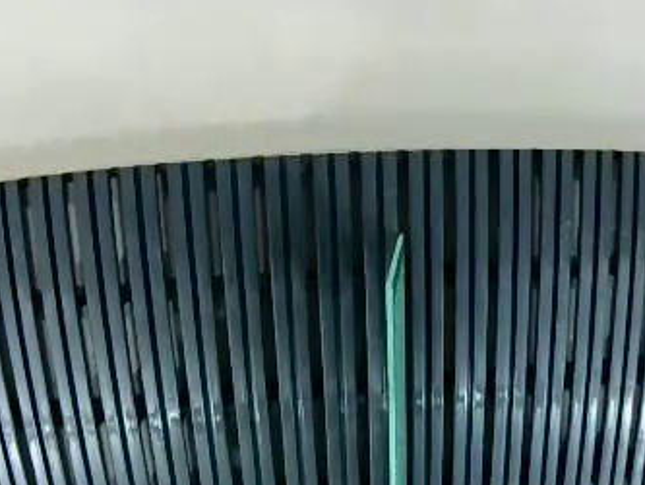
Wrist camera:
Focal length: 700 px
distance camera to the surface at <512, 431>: 251 mm
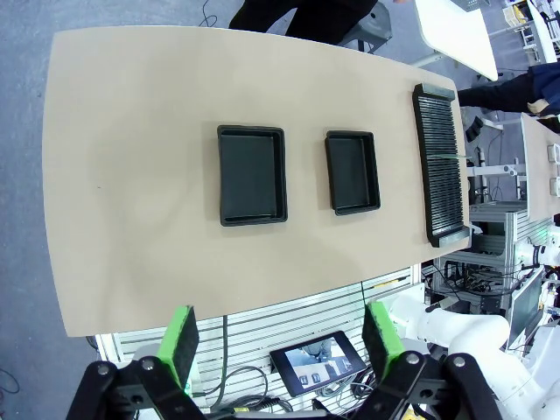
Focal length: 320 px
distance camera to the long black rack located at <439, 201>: 865 mm
